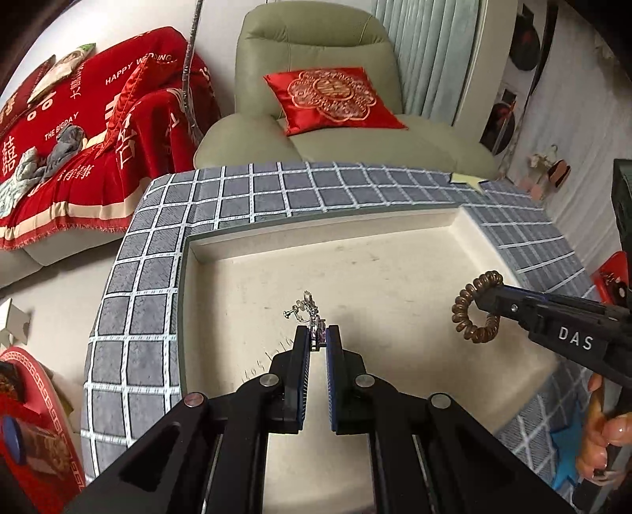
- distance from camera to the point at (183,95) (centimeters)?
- 47.4 centimeters
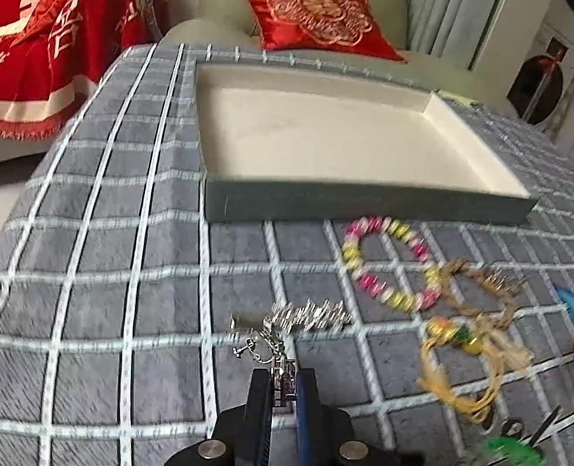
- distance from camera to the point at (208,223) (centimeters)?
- 21.7 centimeters
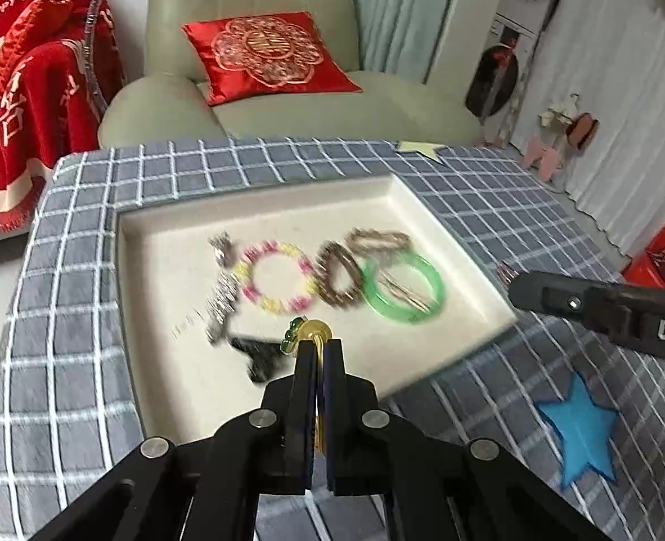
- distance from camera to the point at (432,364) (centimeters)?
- 25.6 centimeters
